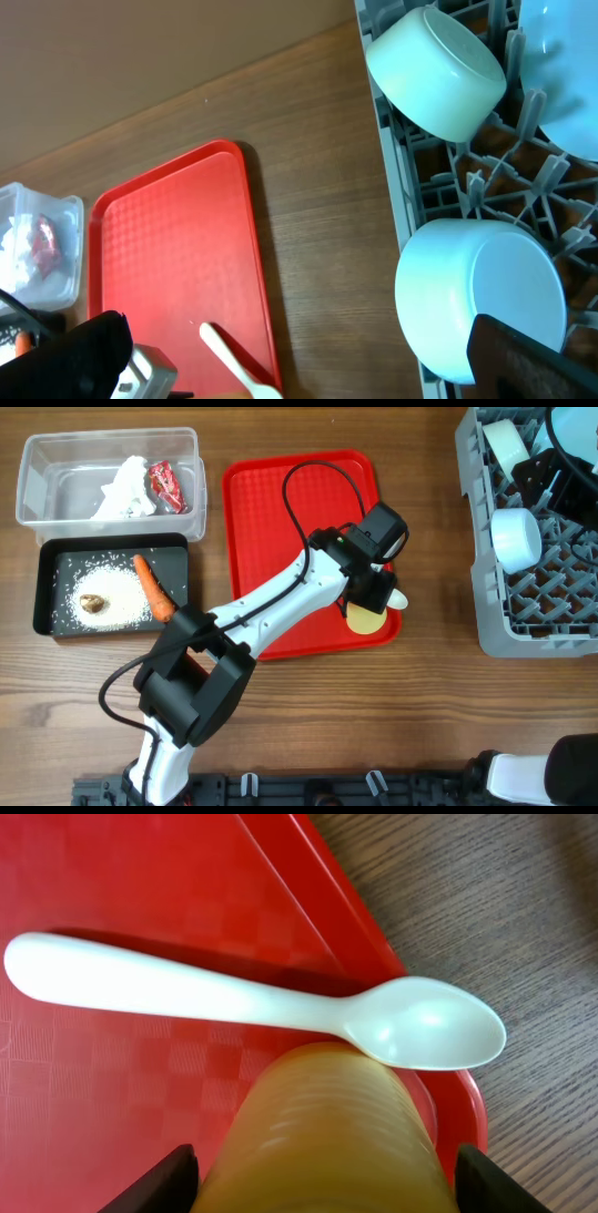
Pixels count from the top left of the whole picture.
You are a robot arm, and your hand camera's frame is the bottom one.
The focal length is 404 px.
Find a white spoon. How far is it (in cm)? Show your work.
Position in the image: (254, 1004)
Opposite edges: (8, 975), (505, 1033)
Size in the image = √((505 - 8)² + (1033 - 975)²) = 500 px
Physical size ≈ 17.4 cm
Depth = focal length × physical size / size in the image = 404 × 17.4 / 500 = 14.1 cm
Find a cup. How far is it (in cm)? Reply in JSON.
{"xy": [330, 1154], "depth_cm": 8.5}
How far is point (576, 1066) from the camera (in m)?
0.183
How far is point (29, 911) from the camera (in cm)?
12.5
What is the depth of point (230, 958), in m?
0.141
